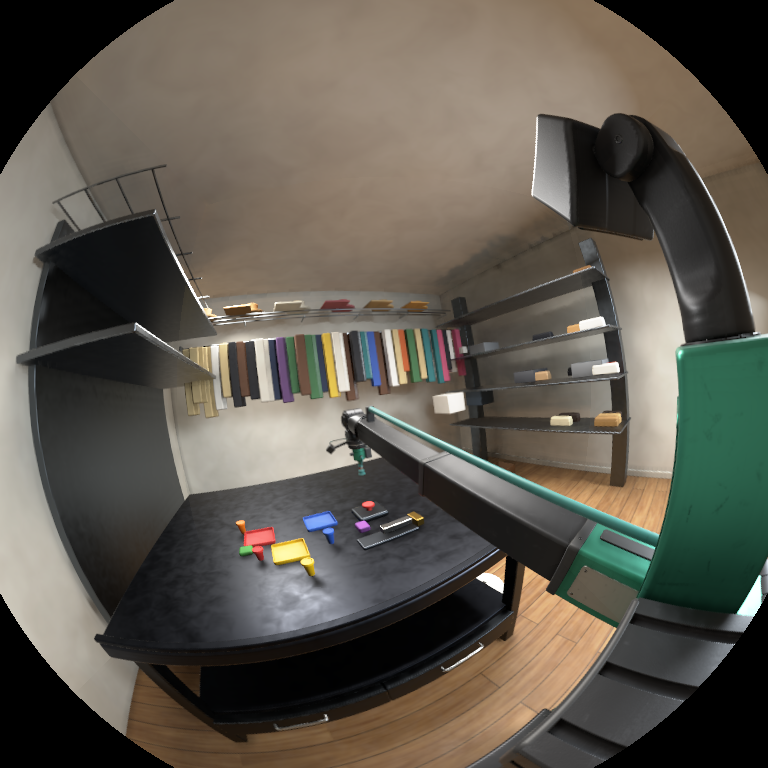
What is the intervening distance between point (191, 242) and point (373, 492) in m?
2.60

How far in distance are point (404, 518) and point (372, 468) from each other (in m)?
0.93

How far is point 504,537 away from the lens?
30.8 centimetres

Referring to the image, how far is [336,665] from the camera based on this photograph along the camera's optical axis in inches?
24.34

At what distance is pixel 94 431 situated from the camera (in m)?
0.88

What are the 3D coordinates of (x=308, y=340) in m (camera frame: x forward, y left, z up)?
(2.704, 0.804, 0.463)

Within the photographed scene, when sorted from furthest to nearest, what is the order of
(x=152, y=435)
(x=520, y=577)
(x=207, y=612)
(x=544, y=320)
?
(x=544, y=320) → (x=152, y=435) → (x=520, y=577) → (x=207, y=612)

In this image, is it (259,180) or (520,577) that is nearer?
(520,577)

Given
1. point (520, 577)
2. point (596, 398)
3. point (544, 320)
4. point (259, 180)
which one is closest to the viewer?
point (520, 577)

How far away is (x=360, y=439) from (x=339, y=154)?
1.78 m

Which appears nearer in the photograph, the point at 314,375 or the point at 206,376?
the point at 206,376

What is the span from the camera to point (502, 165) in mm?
1407

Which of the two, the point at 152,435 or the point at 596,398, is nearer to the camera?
the point at 152,435

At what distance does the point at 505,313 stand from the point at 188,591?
397.0cm

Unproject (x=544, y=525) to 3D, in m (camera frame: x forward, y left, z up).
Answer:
(0.264, -0.209, -0.184)

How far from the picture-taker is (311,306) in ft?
12.09

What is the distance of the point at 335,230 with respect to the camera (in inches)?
88.21

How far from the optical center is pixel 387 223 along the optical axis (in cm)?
225.0

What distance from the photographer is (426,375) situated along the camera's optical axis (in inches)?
130.04

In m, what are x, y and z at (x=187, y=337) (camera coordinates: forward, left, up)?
(2.340, 2.190, 0.518)

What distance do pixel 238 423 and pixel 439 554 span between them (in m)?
3.20

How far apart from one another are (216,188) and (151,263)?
2.631 ft

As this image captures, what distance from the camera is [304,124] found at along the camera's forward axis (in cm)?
94.8
